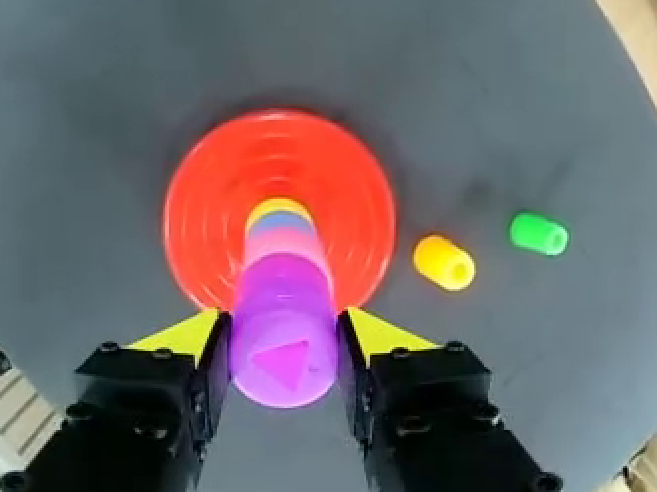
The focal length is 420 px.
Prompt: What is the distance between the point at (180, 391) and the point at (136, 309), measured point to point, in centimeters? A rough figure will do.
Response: Approximately 26 cm.

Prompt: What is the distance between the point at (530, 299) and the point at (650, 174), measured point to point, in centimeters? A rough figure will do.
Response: Approximately 20 cm.

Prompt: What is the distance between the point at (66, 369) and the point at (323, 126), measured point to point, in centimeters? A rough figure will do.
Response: Approximately 31 cm.

